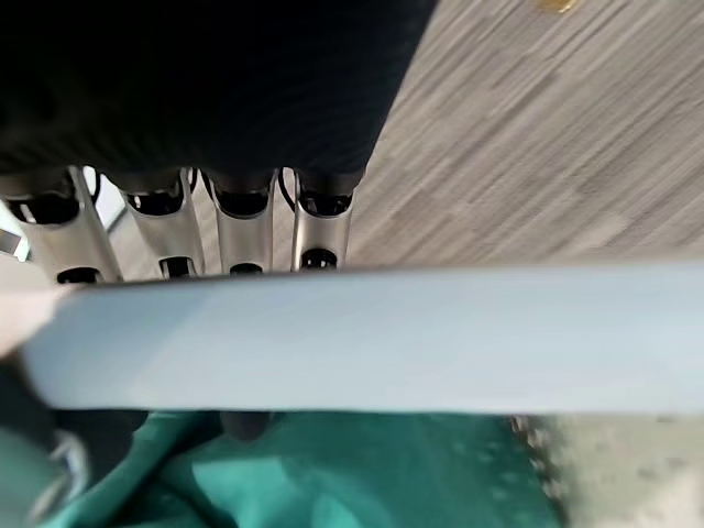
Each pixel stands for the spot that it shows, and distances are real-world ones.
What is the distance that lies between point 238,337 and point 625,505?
168 mm

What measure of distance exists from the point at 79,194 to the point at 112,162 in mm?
37

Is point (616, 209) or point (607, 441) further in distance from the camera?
point (616, 209)

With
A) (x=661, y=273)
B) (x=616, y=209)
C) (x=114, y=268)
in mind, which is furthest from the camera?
(x=616, y=209)

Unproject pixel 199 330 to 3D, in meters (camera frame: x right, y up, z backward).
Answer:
(-0.031, -0.011, -0.079)

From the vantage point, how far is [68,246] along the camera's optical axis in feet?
0.32

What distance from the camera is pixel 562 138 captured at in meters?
0.76

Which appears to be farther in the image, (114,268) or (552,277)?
(114,268)

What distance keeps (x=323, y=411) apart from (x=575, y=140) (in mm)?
872

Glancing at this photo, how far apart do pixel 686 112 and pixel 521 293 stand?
2.802 ft

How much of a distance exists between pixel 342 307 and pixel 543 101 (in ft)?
3.23

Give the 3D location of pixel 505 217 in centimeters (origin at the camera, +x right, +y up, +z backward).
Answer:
(39.5, 14.7, -80.9)

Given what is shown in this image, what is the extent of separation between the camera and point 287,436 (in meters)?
0.13

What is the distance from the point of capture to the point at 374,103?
62 millimetres

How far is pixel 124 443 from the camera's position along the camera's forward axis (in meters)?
0.10

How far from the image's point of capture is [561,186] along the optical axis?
0.74 meters

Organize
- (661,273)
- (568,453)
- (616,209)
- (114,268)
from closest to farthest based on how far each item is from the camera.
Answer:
(661,273) < (114,268) < (568,453) < (616,209)

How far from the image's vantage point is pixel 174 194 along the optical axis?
11.1 centimetres

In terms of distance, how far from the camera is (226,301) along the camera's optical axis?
0.261 feet

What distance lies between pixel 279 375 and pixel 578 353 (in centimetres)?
6.5

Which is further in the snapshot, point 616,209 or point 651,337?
point 616,209

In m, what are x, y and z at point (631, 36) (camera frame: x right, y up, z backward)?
(0.619, 0.509, -0.713)

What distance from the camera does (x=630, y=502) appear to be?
0.14 meters
